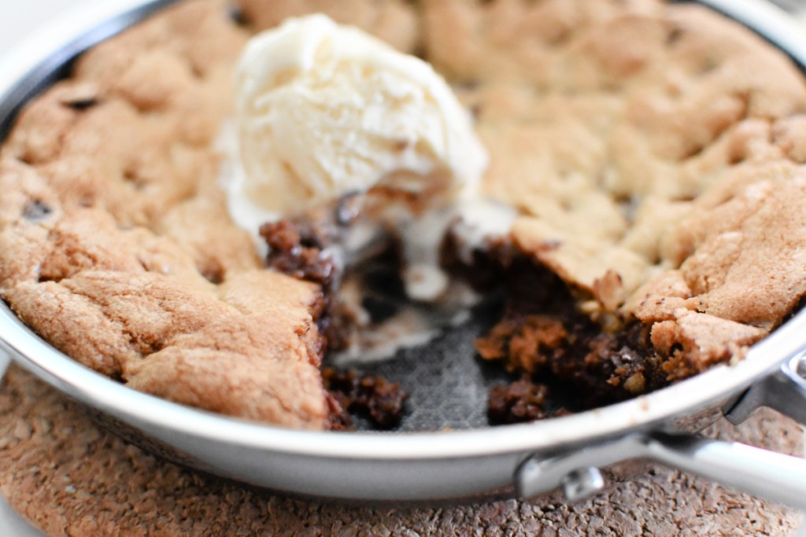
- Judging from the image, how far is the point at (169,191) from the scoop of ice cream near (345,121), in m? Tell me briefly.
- Close to 0.048 m.
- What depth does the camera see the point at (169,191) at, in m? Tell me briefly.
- Roughly 0.281 m from the viewpoint.
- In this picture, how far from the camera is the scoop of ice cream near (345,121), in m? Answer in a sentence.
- That's 0.273 m.
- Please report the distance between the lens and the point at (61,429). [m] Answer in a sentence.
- That's 0.255 m.
